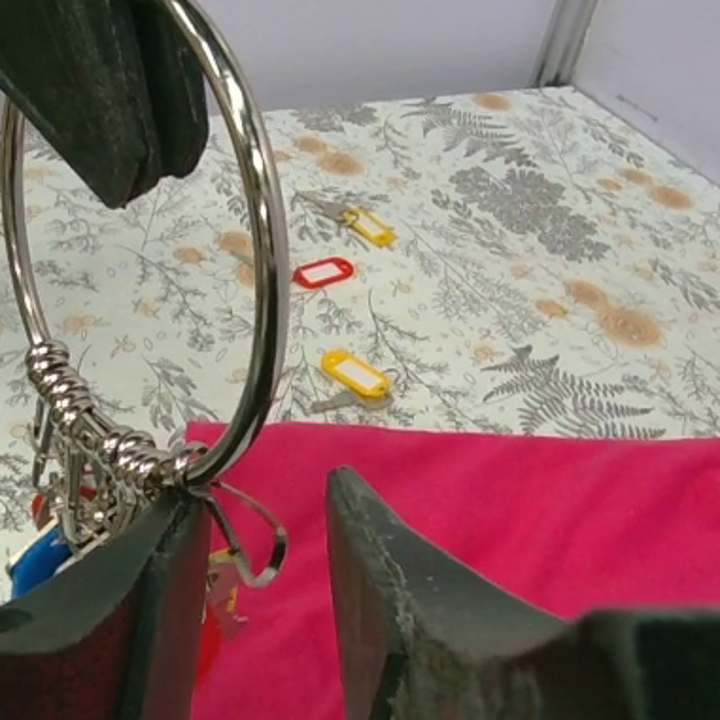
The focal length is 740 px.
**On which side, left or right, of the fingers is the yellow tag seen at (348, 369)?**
right

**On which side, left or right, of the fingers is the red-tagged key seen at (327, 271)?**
right

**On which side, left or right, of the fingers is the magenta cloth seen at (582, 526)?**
right

